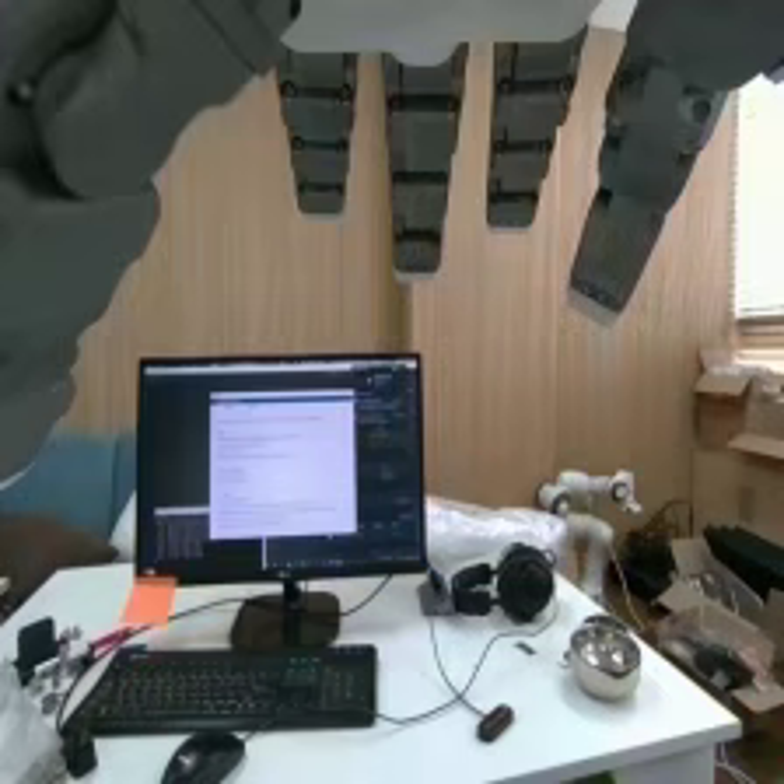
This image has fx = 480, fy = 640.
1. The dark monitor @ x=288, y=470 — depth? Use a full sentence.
Measured from the camera, the dark monitor @ x=288, y=470 is 93cm away.
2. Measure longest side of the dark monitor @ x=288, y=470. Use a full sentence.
At full length, the dark monitor @ x=288, y=470 measures close to 54cm.
